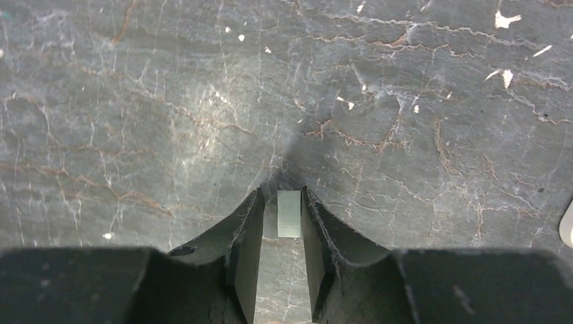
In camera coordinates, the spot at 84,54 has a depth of 0.142 m.
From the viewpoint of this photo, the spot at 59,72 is 0.145 m away.
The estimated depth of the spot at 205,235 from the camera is 0.089 m.
